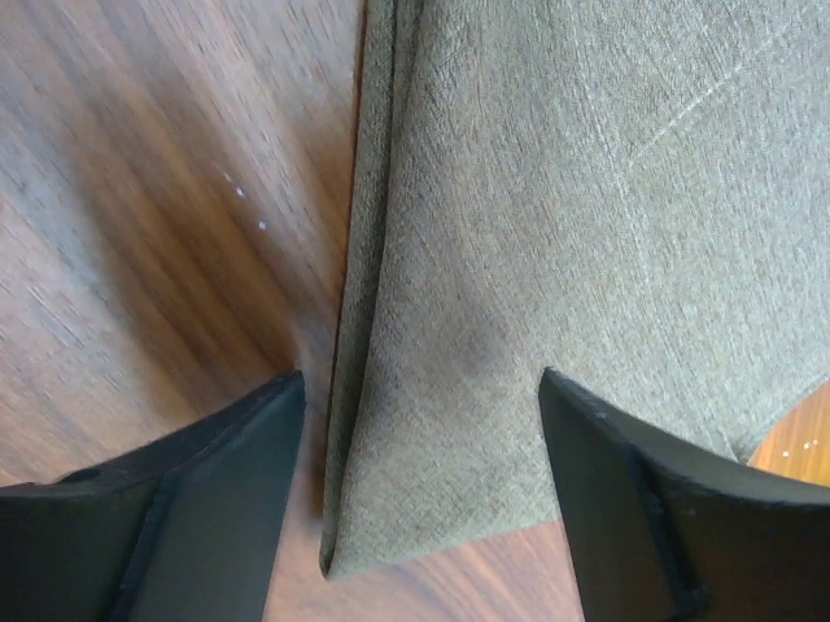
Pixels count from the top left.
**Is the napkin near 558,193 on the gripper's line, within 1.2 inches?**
No.

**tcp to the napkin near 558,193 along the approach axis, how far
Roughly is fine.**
Approximately 5 centimetres.

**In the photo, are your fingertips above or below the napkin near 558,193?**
Below.

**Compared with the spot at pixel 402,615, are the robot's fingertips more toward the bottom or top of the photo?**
Top.

